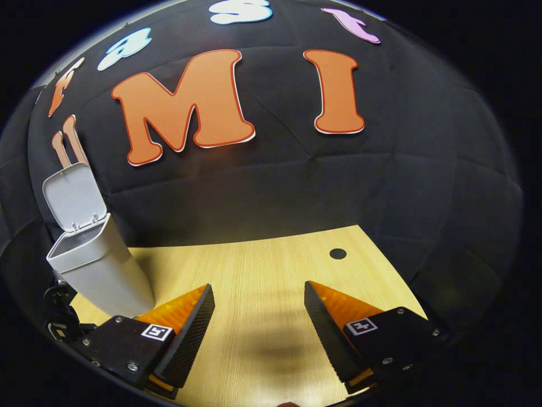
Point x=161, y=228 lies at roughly 51 cm from the camera.
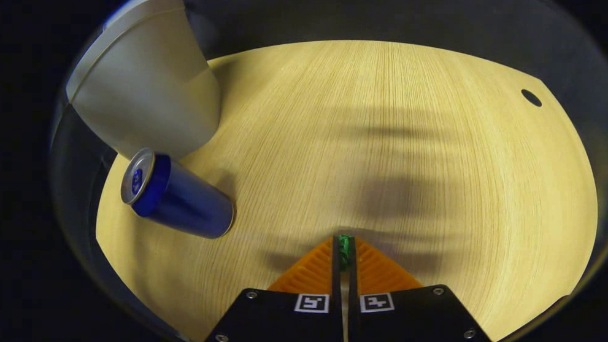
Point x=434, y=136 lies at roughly 17 cm from the camera.
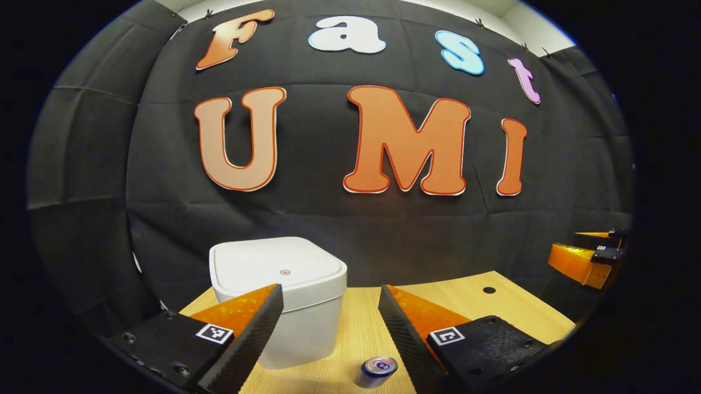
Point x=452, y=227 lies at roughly 59 cm from the camera.
